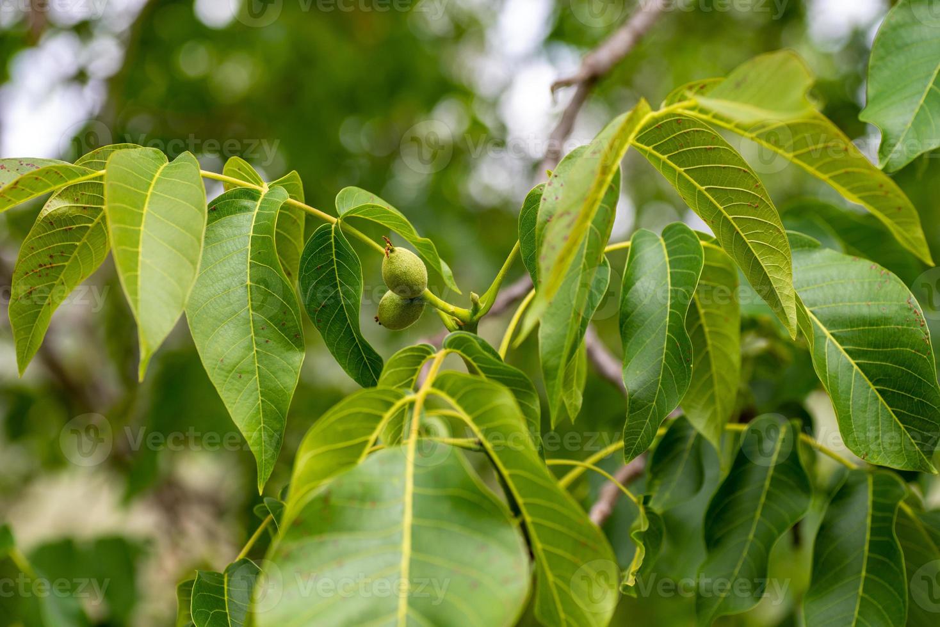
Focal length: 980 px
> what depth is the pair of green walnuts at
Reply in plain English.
Roughly 502 millimetres.
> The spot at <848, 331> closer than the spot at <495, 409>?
no
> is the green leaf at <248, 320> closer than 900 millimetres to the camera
yes
